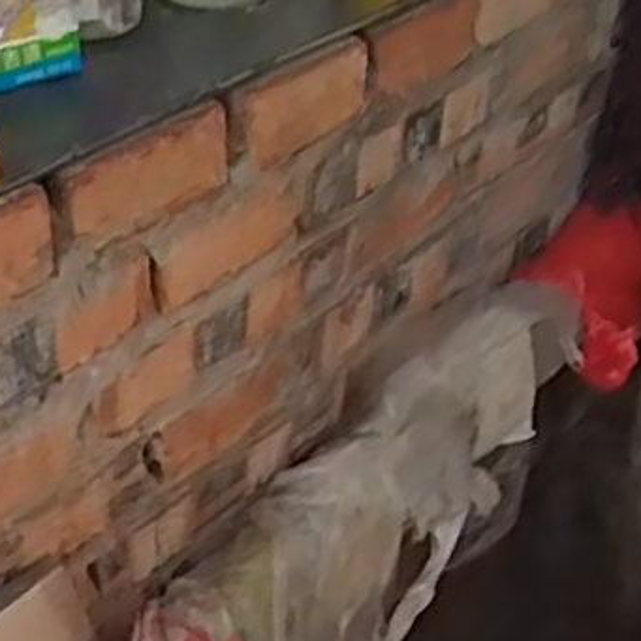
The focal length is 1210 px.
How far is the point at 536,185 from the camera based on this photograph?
1.050 m

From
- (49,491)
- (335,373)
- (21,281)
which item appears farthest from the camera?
(335,373)

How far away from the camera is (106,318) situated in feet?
2.153

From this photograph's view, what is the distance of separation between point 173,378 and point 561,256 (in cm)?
50.9

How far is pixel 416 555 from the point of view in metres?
0.903

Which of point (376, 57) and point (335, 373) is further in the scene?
point (335, 373)

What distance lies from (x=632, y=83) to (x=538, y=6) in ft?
0.586

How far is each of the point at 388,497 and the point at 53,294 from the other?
31.1 cm

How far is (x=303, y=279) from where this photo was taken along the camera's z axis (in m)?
0.810

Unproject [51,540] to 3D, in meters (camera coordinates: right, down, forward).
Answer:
(-0.152, 0.124, 0.692)

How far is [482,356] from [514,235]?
0.528 ft

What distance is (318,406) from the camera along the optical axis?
0.884 meters

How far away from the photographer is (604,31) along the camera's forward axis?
103.1cm

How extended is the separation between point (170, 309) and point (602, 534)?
90.2 cm

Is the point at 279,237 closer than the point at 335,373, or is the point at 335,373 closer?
the point at 279,237

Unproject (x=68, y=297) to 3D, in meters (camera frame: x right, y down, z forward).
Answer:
(-0.130, -0.012, 0.624)

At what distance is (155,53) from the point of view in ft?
2.445

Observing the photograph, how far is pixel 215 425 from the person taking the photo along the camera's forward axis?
0.796m

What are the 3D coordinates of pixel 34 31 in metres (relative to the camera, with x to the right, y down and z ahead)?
(-0.152, -0.154, 0.631)

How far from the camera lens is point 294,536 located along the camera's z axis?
2.543 ft

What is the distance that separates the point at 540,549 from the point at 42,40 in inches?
40.33

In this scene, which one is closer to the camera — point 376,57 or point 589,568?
point 376,57

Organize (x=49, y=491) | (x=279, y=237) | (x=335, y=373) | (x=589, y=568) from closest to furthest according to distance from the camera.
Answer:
(x=49, y=491) → (x=279, y=237) → (x=335, y=373) → (x=589, y=568)
